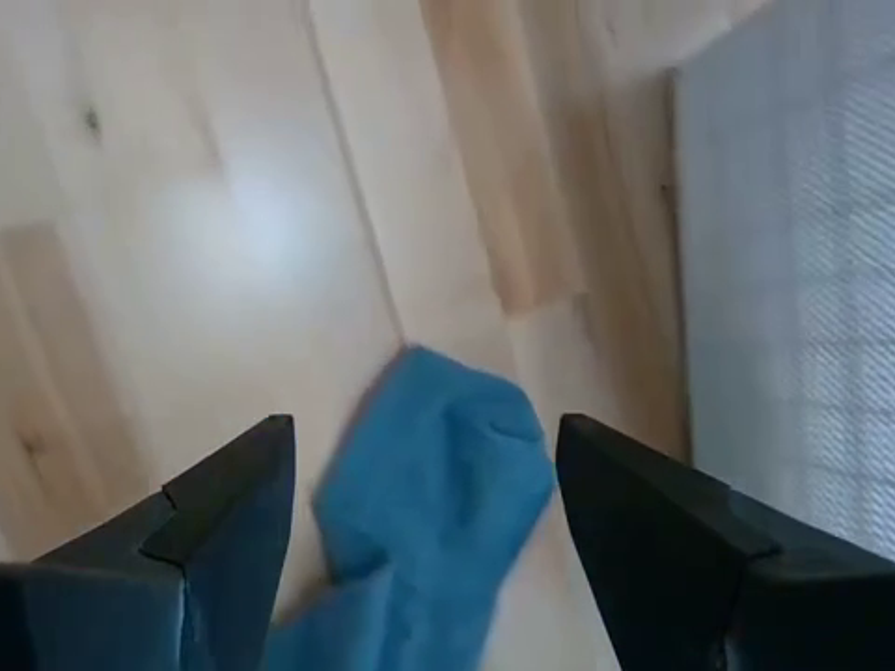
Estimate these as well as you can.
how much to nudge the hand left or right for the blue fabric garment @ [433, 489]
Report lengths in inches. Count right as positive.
0.5
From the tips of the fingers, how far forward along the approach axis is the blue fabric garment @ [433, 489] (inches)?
3.2
